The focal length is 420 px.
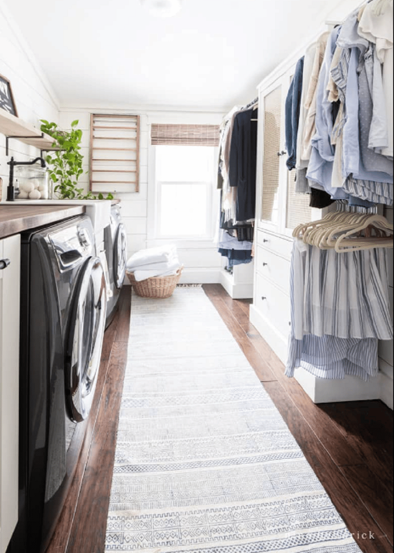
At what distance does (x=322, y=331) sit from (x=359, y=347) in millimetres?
249

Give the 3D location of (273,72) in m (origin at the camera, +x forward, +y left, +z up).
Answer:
(2.80, -0.51, 1.36)

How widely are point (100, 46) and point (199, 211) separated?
7.14ft

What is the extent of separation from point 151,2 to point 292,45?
128 centimetres

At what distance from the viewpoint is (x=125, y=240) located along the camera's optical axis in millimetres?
4074

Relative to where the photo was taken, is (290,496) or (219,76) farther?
(219,76)

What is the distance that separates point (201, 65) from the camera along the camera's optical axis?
373 centimetres

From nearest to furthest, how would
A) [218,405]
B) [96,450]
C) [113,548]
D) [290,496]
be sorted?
1. [113,548]
2. [290,496]
3. [96,450]
4. [218,405]

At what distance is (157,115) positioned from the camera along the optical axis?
4805mm

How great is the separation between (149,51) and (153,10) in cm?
81

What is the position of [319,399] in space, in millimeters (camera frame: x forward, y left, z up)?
(2074, -604, -607)

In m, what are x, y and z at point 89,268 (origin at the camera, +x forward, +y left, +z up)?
(1.40, 0.36, 0.03)

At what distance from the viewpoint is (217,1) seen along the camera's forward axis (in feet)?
8.72

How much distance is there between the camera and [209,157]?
498cm

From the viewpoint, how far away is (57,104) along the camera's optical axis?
455 cm

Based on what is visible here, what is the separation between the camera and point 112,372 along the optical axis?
8.02 feet

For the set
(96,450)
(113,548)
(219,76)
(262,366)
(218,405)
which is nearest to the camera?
(113,548)

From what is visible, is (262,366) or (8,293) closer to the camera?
(8,293)

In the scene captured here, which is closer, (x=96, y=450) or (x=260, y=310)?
(x=96, y=450)

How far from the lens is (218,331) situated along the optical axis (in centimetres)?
324

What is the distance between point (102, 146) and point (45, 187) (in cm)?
194

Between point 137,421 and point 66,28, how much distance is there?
110 inches

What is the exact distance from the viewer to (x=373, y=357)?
1.21 metres
